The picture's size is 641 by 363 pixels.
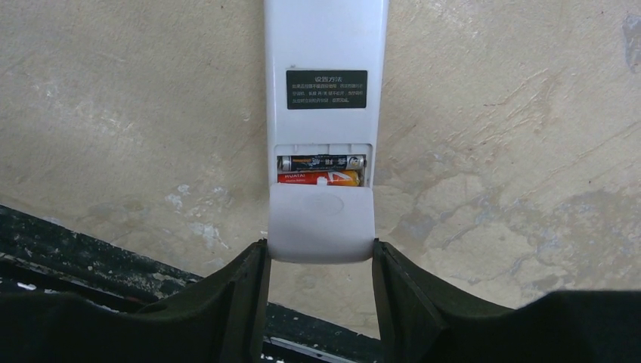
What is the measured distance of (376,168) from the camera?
187 mm

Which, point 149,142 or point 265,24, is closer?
point 265,24

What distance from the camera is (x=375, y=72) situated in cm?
15.0

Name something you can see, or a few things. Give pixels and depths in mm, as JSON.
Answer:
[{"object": "white remote control", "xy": [324, 45], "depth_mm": 142}, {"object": "reddish-orange battery", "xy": [314, 177], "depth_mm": 167}, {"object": "white battery cover", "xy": [323, 224], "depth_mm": 146}]

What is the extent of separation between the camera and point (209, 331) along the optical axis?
2.54 inches

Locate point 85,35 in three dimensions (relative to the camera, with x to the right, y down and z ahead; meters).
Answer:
(-0.104, -0.065, 0.139)

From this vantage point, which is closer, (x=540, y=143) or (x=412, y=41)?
(x=412, y=41)

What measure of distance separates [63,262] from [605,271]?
37.0 cm

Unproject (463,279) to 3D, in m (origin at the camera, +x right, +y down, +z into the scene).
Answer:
(0.096, 0.065, 0.228)

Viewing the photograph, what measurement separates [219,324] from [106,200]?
0.133 meters

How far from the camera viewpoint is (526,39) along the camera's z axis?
176 millimetres

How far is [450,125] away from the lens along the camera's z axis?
0.186 m

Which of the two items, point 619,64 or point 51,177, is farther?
point 619,64

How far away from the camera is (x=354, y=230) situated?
0.482ft

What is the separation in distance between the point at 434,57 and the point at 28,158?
20.5cm

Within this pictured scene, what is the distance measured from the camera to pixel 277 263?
0.651ft

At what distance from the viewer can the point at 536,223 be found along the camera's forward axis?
0.224 m

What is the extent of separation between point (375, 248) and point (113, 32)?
145 mm
